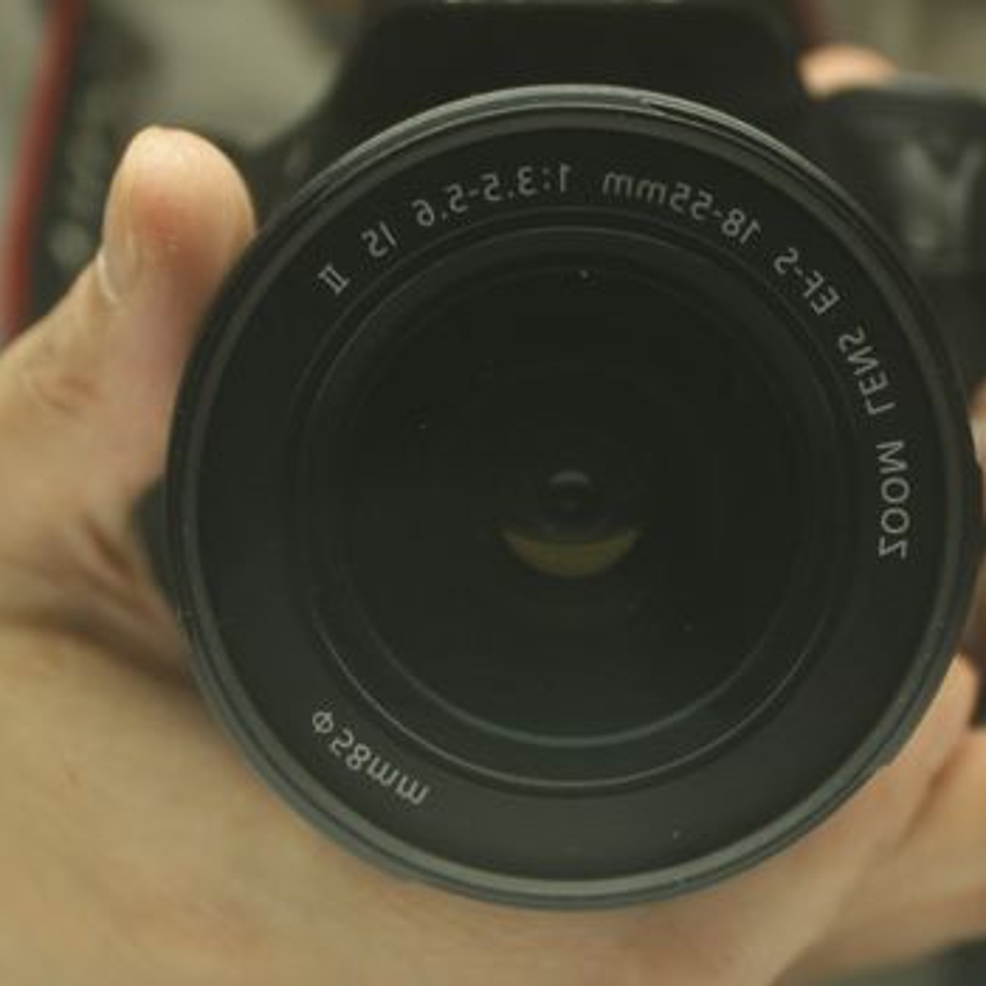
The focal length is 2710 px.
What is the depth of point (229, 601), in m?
0.21
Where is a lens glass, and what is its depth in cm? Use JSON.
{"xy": [567, 500], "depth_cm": 22.8}
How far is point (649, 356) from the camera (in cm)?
22.6
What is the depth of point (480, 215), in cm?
21.3
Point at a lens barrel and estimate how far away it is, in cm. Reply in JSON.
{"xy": [570, 500], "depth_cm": 22.8}
